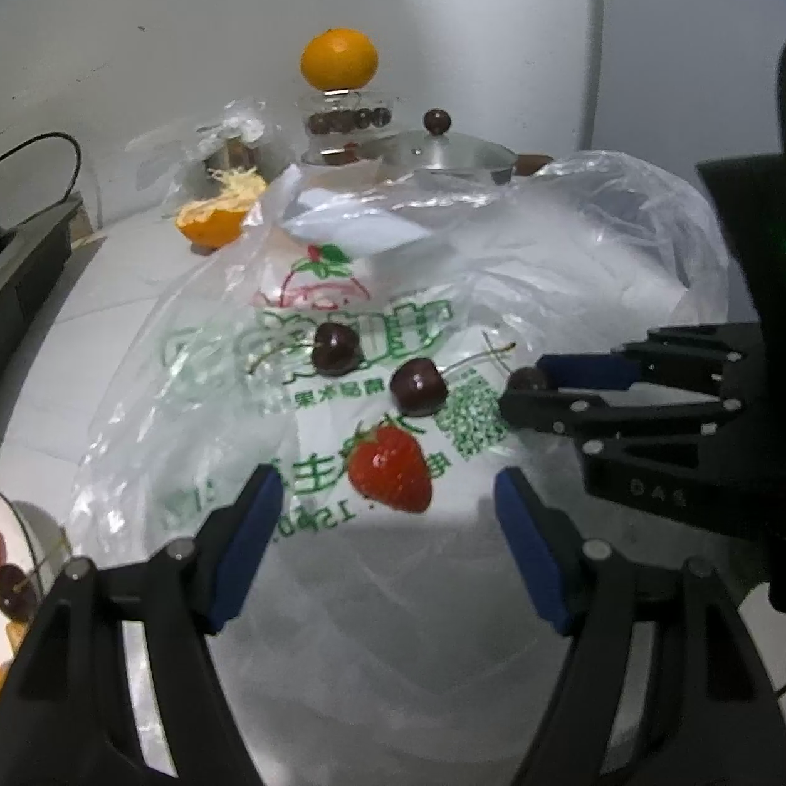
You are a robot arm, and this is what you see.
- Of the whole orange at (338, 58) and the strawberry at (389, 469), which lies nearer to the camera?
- The strawberry
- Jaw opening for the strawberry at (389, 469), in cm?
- 3.8 centimeters
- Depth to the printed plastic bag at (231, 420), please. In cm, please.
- 18.7 centimeters
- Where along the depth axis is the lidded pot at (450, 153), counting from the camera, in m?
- 0.353 meters
